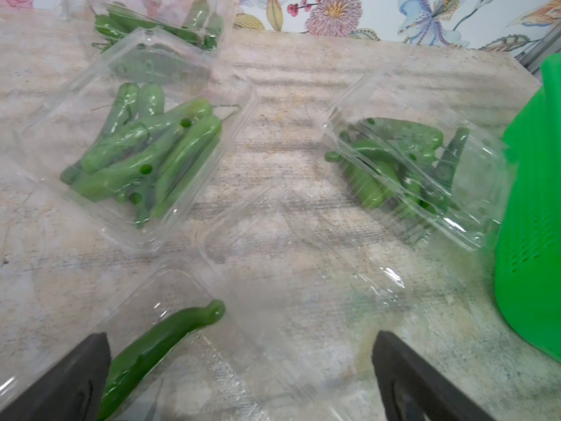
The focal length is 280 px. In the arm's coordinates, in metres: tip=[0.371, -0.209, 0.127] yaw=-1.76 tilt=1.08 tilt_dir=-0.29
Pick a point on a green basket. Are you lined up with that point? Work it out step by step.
Green basket: pixel (542, 254)
Spot straight below the gripper: (212, 373)
Offset right in the image ≈ 0.241 m
Offset up in the image ≈ 0.071 m
Image right, in the arm's axes = (cos(yaw), sin(yaw)) = (cos(-1.76), sin(-1.76)) = (-0.188, -0.982)
Image up, in the arm's axes = (-sin(yaw), cos(yaw)) = (0.982, -0.188)
Move = offset right * image right + offset up * image up = 0.241 * (-0.188, -0.982) + 0.071 * (0.982, -0.188) = (0.024, -0.250) m
Goal = tip + move = (0.371, -0.209) + (0.024, -0.250) = (0.395, -0.459) m
Length of the move = sqrt(0.024^2 + (-0.250)^2) = 0.251 m
Lined up (within 0.02 m)? 0.251 >= 0.02, so no
